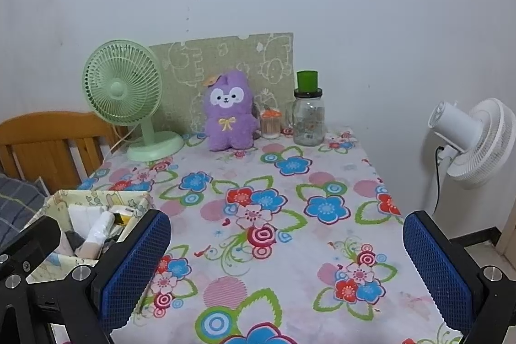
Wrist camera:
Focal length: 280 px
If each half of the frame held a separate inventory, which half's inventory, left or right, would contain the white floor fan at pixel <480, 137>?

right

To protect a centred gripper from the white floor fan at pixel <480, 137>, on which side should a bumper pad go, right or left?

right

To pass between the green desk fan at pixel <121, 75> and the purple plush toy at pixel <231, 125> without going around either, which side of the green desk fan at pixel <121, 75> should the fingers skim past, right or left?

right

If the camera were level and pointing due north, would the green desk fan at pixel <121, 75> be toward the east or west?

west

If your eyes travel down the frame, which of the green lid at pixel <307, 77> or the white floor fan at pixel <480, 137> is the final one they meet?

the white floor fan

